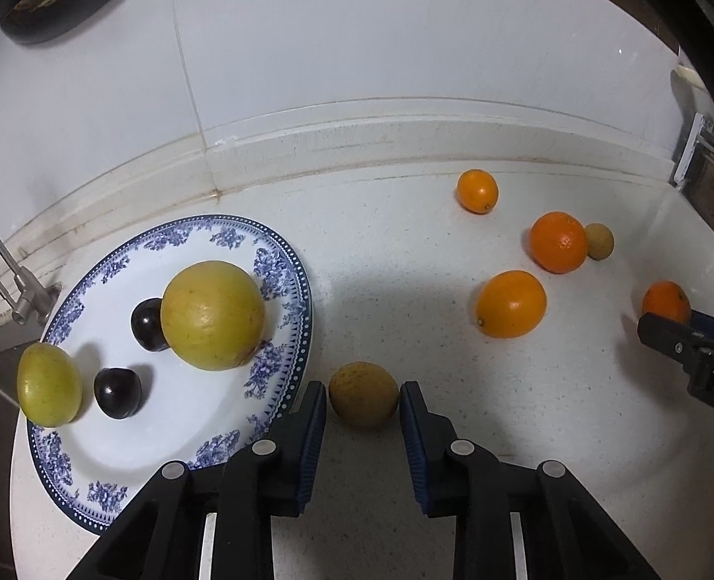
The blue-patterned white plate at (285, 252) or the small brownish-yellow round fruit at (363, 394): which one is farther away from the camera?
Probably the blue-patterned white plate.
The surface at (367, 162) or the surface at (470, 310): which one is farther away from the camera?
Probably the surface at (367, 162).
The surface at (559, 392) or the surface at (269, 161): which one is farther away from the camera?
Probably the surface at (269, 161).
Find the depth of the surface at (247, 330).
It's roughly 11.9 cm from the lens.
Guess how far the surface at (153, 412) is from the lens.
Looks like 11.9 cm.
distance from camera to the surface at (534, 428)?
Depth: 10.9 cm.
